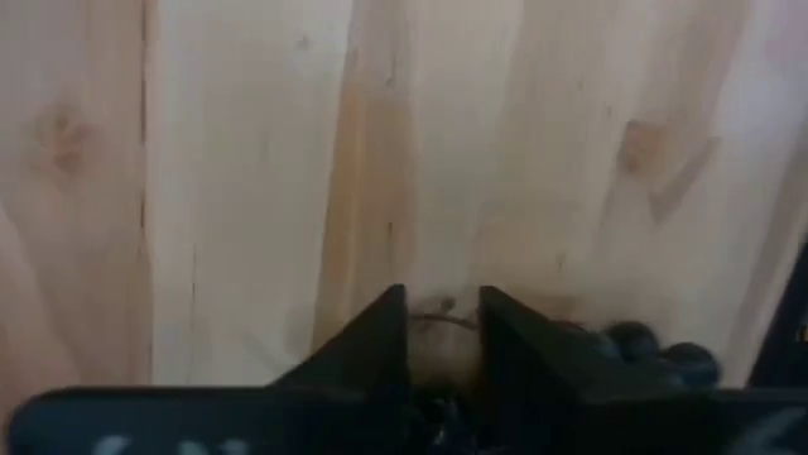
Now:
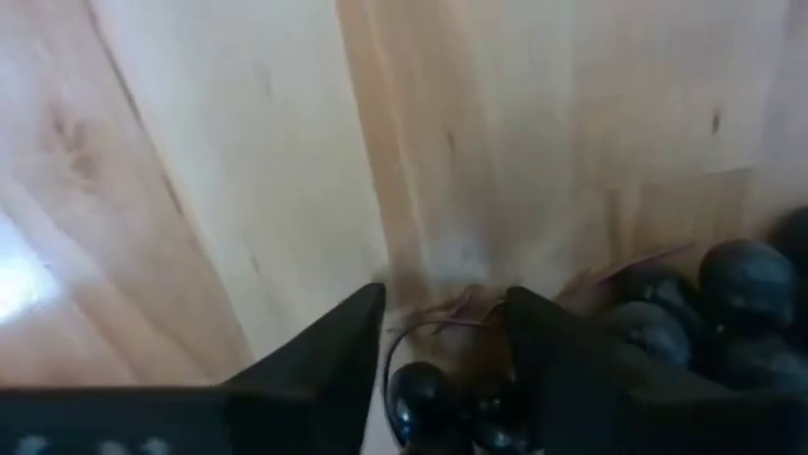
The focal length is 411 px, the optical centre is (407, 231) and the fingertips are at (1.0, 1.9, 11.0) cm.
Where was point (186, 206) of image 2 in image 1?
[148, 222]
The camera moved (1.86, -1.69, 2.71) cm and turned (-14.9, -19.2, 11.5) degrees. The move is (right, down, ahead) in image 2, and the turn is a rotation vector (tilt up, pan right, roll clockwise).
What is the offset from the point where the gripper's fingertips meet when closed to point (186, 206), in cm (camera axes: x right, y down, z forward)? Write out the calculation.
Same point in image 1: (148, 222)
Lens distortion: small
With the camera's turn undone = (148, 222) rotated by (14.9, 19.2, -11.5) degrees = (301, 155)
Disparity in x = 301 − 186 = 115 px
Pixels from centre = 301 − 407 = -106 px
Depth = (focal length × move right − pixels from centre × move ahead) ÷ disparity = (411 × 1.86 − (-106) × 2.71) ÷ 115 = (764.46 − (-287.26)) ÷ 115 = 1051.72 ÷ 115 = 9.1 cm
Right of the camera = (x − centre x) × depth ÷ focal length = (186 − 407) × 9.1 ÷ 411 = -4.9 cm
Down from the camera = (y − centre y) × depth ÷ focal length = (206 − 231) × 9.1 ÷ 411 = -0.6 cm
Offset = (right, down, depth) − fingertips = (-4.9, -0.6, 9.1) − (1.0, 1.9, 11.0) = (-5.9, -2.5, -1.9) cm
Would closing now pinch that exact spot? no
